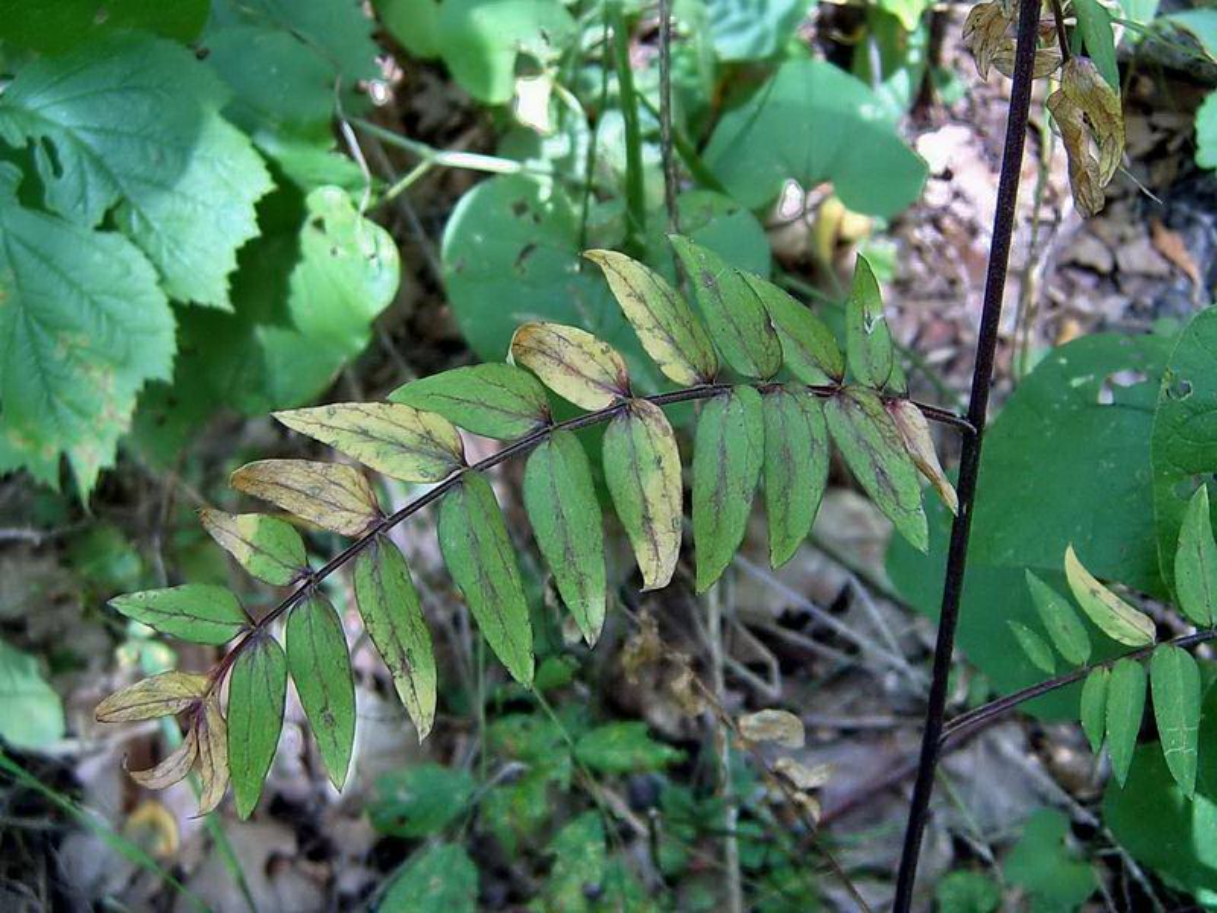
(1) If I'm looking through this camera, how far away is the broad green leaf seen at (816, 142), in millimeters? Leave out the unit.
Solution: 386
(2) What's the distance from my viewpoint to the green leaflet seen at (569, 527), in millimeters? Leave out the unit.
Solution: 243
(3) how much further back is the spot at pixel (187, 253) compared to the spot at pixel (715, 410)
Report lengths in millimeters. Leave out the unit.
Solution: 109
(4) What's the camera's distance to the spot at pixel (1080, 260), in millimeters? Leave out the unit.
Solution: 424
